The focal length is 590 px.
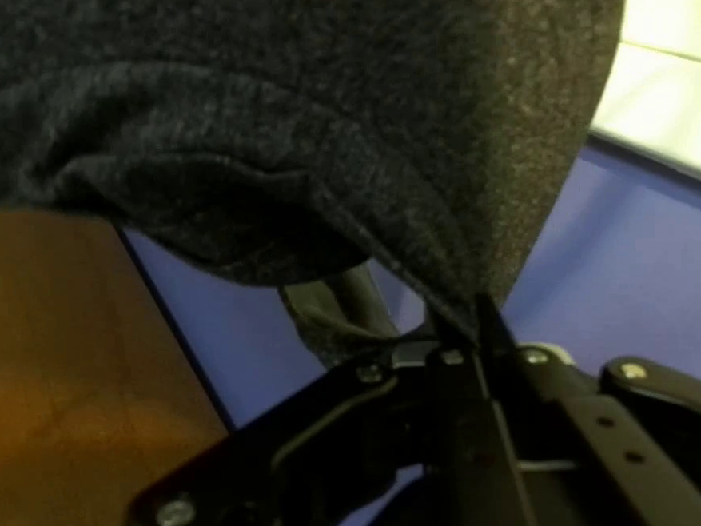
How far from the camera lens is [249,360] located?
0.486m

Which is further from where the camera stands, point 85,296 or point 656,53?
point 85,296

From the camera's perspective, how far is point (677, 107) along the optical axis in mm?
285

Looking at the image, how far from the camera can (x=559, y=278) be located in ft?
1.012

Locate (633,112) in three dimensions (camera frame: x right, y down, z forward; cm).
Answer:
(14.3, -7.6, 29.8)

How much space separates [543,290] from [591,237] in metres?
0.037

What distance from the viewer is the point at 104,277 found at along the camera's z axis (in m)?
0.587

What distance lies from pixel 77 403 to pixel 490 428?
0.369 metres

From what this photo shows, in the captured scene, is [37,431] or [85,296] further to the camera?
[85,296]

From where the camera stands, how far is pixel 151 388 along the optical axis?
1.503 ft

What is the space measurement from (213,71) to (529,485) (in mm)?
91

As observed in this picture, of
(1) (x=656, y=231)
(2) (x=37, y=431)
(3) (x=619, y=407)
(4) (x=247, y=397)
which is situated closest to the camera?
(3) (x=619, y=407)

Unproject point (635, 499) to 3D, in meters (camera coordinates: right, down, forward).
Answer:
(0.038, 0.032, 0.078)

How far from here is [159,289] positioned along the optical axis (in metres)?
0.622

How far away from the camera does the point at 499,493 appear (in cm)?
8.0

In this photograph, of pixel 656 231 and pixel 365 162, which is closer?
pixel 365 162

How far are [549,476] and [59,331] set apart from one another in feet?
1.476

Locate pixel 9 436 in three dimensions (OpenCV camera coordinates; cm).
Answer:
(-19.8, 10.1, 34.0)

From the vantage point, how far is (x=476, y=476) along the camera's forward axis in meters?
0.084

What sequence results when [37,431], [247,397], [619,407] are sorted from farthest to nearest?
[247,397]
[37,431]
[619,407]

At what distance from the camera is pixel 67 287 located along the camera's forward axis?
1.739 ft

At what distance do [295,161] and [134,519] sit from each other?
0.066 metres
